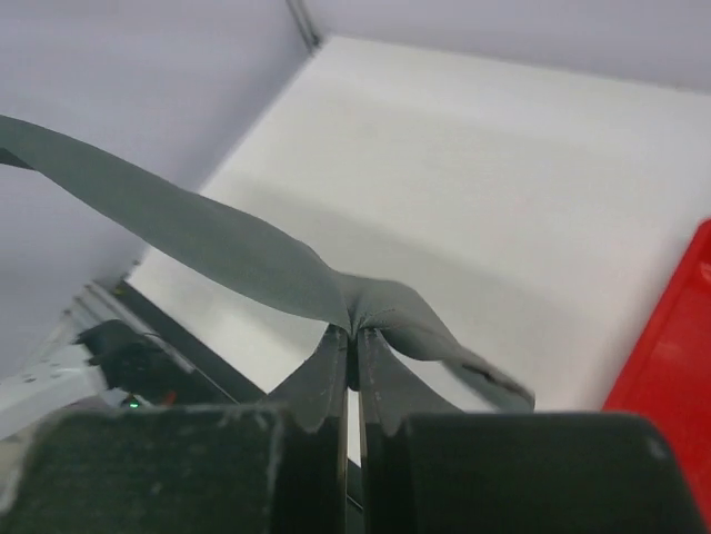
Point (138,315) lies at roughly 0.752 meters from the camera.
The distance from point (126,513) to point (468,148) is 0.739 meters.
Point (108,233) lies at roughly 0.860 meters from the camera.
